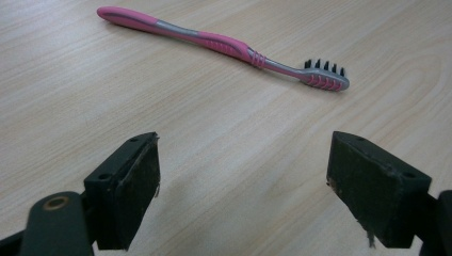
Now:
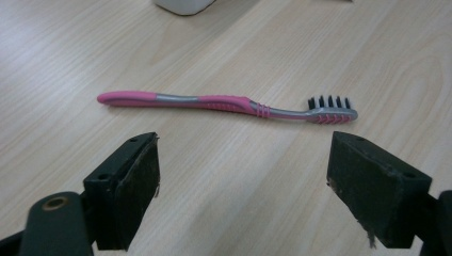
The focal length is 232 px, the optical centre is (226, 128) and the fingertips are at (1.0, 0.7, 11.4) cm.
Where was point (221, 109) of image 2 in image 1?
[218, 50]
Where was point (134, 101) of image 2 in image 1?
[134, 21]
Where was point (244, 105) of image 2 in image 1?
[242, 49]
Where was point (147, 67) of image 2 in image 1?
out of view
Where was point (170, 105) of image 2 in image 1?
[169, 33]
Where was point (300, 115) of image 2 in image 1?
[293, 72]
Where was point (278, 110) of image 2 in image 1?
[273, 62]
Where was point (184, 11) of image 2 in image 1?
out of view
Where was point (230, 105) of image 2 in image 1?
[228, 46]
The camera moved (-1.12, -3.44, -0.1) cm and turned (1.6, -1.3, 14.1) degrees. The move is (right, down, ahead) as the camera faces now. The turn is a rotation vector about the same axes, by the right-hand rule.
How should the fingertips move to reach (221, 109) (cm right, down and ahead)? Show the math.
Match in image 1: (218, 50)
Lens distortion: small
Corrected for the turn = (218, 50) rotated by (-1.6, 1.3, -14.1) degrees = (205, 61)
Parallax in y = 61 - 109 = -48 px
Pixels from centre = 61 - 128 = -67 px
Depth = (focal length × move down - pixels from centre × move ahead) / parallax = (232 × (-3.44) - (-67) × (-0.1)) / (-48) = (-798.08 - 6.7) / (-48) = -804.78 / (-48) = 16.8 cm
Right of the camera = (x - centre x) × depth / focal length = (221 - 226) × 16.8 / 232 = -0.4 cm
Down from the camera = (y - centre y) × depth / focal length = (109 - 128) × 16.8 / 232 = -1.4 cm
Offset = (right, down, depth) - fingertips = (-0.4, -1.4, 16.8) - (1.0, 0.7, 11.4) = (-1.4, -2.1, 5.4) cm
Between the fingers? no
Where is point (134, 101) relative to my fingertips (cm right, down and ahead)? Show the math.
Match in image 1: (134, 21)
Lens distortion: small
Corrected for the turn = (134, 21) rotated by (-1.6, 1.3, -14.1) degrees = (119, 54)
Parallax in y = 54 - 101 = -47 px
Pixels from centre = 54 - 128 = -74 px
Depth = (focal length × move down - pixels from centre × move ahead) / parallax = (232 × (-3.44) - (-74) × (-0.1)) / (-47) = (-798.08 - 7.4) / (-47) = -805.48 / (-47) = 17.1 cm
Right of the camera = (x - centre x) × depth / focal length = (134 - 226) × 17.1 / 232 = -6.8 cm
Down from the camera = (y - centre y) × depth / focal length = (101 - 128) × 17.1 / 232 = -2.0 cm
Offset = (right, down, depth) - fingertips = (-6.8, -2.0, 17.1) - (1.0, 0.7, 11.4) = (-7.8, -2.7, 5.7) cm
Between the fingers? no
